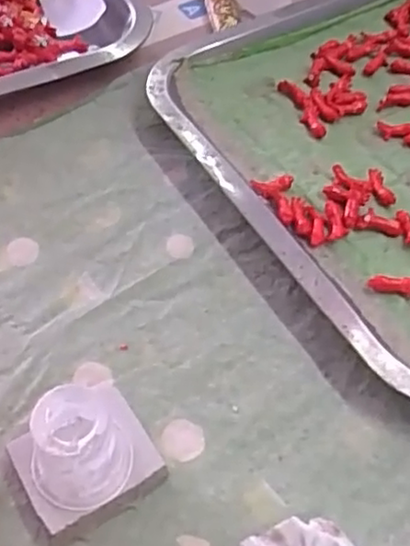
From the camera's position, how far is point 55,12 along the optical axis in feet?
1.468

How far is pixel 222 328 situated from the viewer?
0.314 metres

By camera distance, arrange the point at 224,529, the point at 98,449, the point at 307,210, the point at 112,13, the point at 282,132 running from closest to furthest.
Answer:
the point at 98,449 < the point at 224,529 < the point at 307,210 < the point at 282,132 < the point at 112,13

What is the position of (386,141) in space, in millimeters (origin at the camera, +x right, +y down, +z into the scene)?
(100, -73, 382)

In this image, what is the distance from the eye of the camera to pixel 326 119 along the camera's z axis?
0.390 metres

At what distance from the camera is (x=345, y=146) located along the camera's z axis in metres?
0.381

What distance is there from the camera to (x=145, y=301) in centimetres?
32.0

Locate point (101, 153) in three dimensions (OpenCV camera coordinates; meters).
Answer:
(-0.058, -0.068, 0.378)

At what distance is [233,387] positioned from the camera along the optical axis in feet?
0.973

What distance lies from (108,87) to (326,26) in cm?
14.3

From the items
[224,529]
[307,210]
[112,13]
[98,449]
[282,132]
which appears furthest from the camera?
[112,13]

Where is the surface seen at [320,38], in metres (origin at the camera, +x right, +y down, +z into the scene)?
(0.072, -0.147, 0.424)

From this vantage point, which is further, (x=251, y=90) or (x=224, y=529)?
(x=251, y=90)

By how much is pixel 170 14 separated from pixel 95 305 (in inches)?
9.51

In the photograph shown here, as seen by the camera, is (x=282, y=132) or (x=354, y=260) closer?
(x=354, y=260)

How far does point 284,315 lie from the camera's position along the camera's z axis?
1.047ft

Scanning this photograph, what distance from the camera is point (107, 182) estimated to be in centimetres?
36.6

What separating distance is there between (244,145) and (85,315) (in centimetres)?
13.4

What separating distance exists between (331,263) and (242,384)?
0.257 feet

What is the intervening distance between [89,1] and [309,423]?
31.2 centimetres

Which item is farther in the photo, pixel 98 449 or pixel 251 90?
pixel 251 90

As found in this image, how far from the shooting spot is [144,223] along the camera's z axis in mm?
349

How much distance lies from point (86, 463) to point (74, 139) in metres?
0.208
